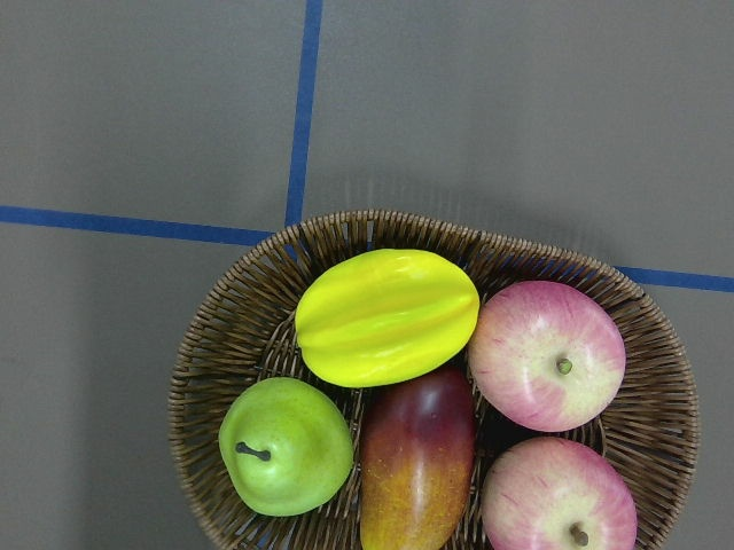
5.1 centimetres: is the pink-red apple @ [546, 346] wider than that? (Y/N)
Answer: Y
